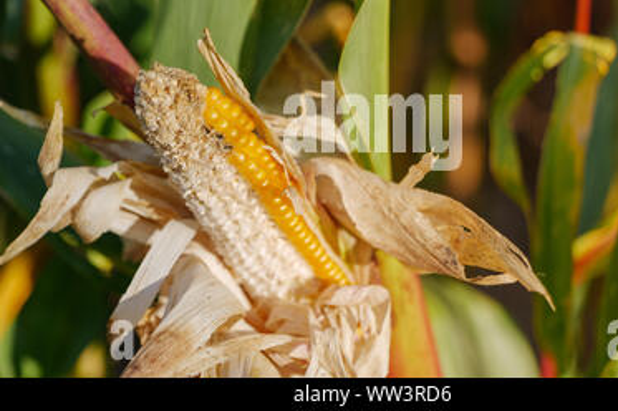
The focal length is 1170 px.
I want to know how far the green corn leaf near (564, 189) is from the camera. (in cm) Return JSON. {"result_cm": 79.0}
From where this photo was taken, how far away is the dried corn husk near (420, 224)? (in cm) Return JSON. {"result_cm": 60.7}
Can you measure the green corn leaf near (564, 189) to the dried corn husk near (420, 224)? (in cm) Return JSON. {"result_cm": 21.1}
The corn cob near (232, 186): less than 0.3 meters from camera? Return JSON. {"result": false}
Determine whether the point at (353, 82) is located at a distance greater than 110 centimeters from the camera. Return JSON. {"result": false}
